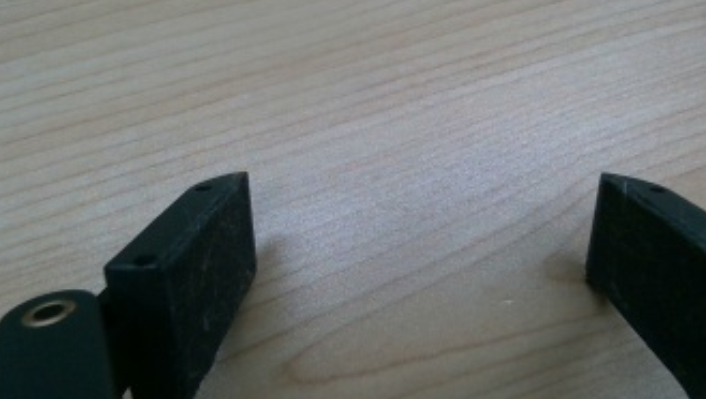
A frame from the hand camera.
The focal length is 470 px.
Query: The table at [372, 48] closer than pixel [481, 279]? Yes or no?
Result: No
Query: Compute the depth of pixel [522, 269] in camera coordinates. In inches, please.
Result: Approximately 4.2 inches
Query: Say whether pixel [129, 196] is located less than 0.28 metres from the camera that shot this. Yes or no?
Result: Yes
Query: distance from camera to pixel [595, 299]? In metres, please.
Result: Approximately 0.103 metres
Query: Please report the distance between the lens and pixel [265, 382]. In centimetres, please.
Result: Approximately 9.9 centimetres
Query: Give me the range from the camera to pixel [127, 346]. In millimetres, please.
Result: Approximately 66 millimetres
